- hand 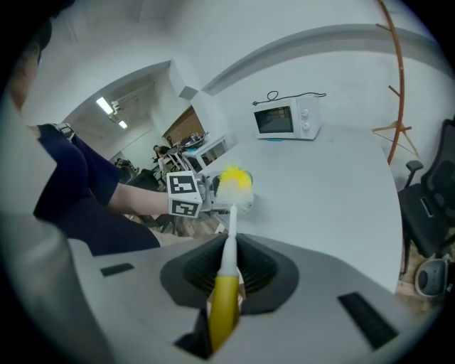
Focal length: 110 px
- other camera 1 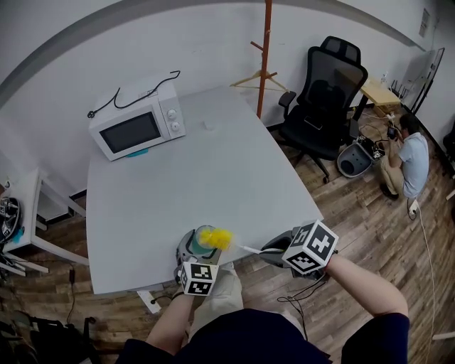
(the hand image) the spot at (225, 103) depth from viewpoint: 131 cm
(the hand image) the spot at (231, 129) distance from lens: 157 cm
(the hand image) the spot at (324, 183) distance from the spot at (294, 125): 40 cm
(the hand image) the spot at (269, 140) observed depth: 73 cm
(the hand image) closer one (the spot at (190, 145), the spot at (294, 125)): The spot at (294, 125)
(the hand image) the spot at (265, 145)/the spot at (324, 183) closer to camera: The spot at (324, 183)
